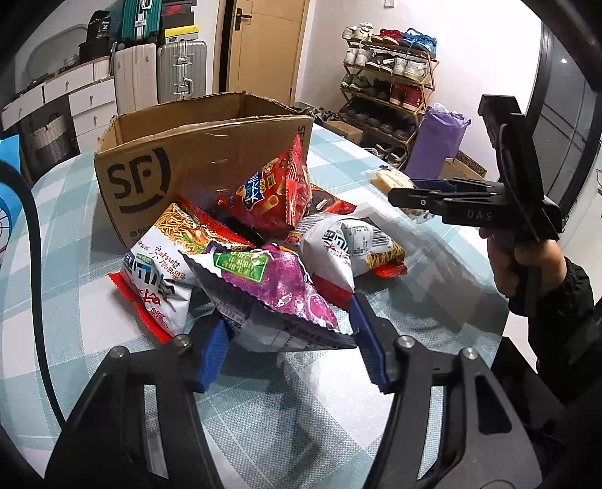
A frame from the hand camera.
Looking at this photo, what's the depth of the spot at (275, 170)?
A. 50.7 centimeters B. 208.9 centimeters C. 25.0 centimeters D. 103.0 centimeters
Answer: C.
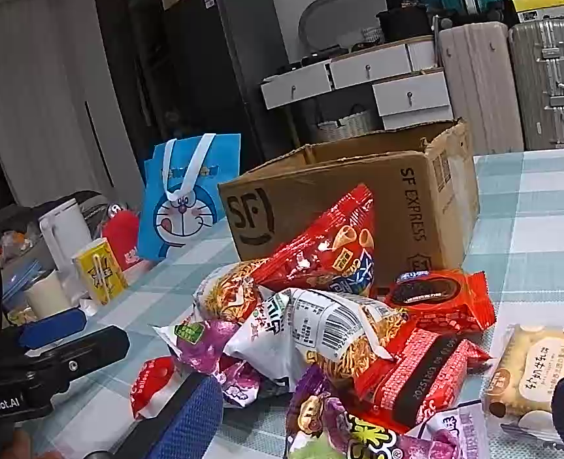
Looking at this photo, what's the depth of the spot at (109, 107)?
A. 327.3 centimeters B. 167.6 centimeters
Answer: A.
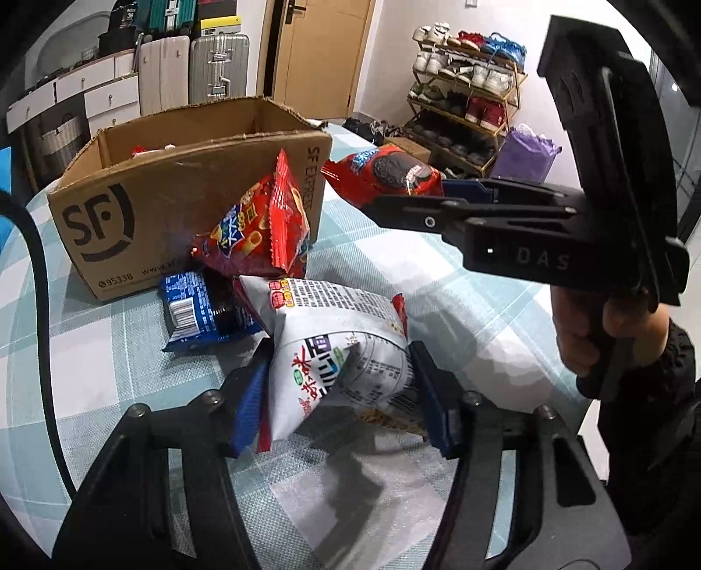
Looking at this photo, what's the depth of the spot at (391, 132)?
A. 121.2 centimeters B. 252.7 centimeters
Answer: B.
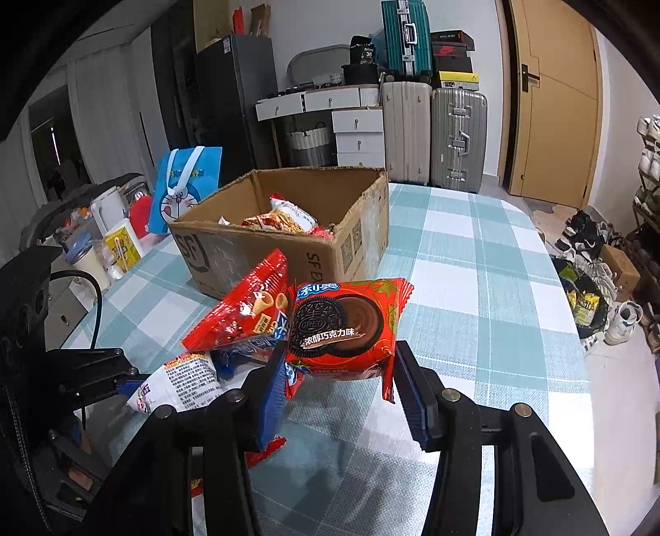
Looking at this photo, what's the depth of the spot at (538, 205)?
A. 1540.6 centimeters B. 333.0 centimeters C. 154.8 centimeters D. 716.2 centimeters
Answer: C.
